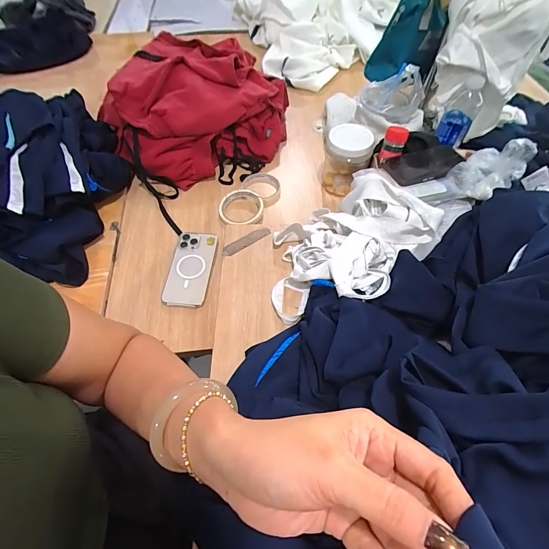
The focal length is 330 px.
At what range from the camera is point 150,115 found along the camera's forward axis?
0.704 metres

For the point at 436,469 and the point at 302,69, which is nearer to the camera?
the point at 436,469

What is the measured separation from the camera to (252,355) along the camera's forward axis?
475 mm

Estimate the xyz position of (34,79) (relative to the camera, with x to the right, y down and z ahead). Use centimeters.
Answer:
(-69.6, -56.3, 96.6)

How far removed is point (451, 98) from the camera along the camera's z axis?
2.291 feet

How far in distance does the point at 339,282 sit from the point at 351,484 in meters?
0.375

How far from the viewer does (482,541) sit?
143mm

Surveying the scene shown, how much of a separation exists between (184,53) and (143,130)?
214mm

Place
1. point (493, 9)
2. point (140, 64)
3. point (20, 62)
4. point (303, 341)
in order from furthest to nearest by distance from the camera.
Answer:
point (20, 62), point (140, 64), point (493, 9), point (303, 341)

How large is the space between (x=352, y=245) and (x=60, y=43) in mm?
1131

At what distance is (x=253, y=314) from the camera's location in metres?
0.536

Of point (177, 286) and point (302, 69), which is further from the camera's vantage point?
point (302, 69)

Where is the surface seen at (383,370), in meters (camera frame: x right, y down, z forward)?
(0.127, 0.111, 0.387)

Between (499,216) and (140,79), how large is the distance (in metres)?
0.748

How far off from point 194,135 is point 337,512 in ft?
2.354

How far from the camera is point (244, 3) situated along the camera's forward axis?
1.180 m

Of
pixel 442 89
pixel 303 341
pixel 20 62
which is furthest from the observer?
pixel 20 62

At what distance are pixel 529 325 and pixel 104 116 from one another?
93.3 cm

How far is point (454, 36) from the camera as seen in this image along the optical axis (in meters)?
0.628

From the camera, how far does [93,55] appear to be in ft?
3.452

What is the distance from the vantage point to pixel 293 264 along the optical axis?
574 millimetres

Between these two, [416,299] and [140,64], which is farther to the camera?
[140,64]

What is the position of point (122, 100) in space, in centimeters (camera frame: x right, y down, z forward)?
(-32.5, -37.3, 71.4)
